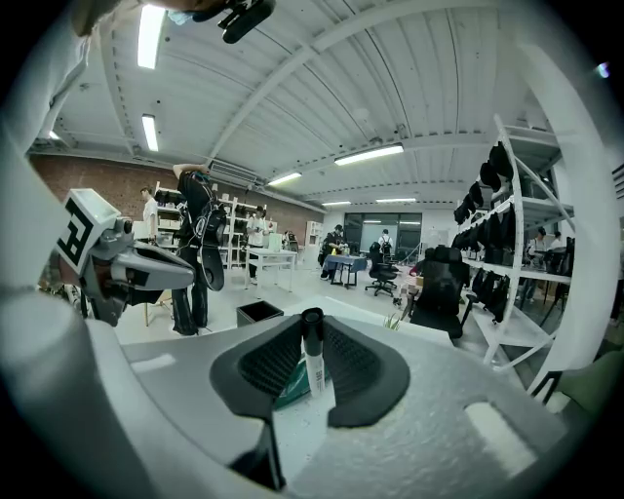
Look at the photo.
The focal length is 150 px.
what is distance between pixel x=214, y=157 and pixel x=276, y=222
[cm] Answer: 270.4 centimeters
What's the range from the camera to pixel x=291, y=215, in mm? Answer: 5195 millimeters
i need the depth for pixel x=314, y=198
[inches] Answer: 202.3 inches
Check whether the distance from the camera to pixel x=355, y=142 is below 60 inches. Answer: no
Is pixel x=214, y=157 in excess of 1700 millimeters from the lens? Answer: yes
